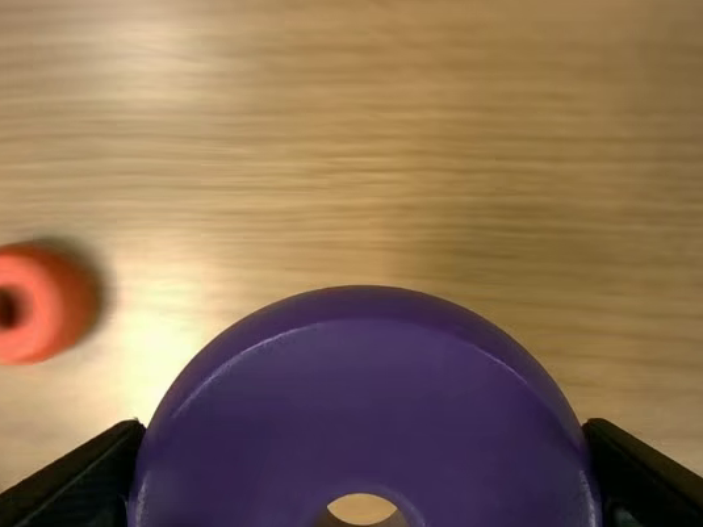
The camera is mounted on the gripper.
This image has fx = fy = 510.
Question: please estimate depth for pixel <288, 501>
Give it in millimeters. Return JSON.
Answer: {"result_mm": 76}

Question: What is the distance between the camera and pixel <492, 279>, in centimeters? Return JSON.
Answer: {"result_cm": 18}

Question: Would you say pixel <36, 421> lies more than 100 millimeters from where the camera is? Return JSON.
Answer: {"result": true}

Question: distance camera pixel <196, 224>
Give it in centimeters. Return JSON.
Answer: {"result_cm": 19}

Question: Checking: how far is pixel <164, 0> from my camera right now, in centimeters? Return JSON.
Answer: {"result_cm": 18}

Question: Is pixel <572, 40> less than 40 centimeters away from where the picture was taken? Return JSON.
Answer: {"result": true}

